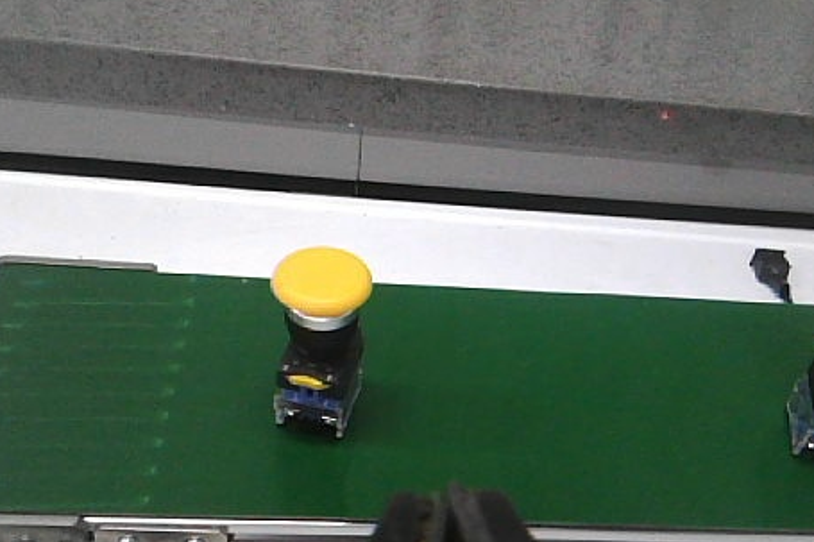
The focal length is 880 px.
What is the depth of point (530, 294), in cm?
45.6
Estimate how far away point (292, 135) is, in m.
0.598
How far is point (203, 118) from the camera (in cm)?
58.8
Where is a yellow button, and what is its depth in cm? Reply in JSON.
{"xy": [319, 281], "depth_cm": 33.1}
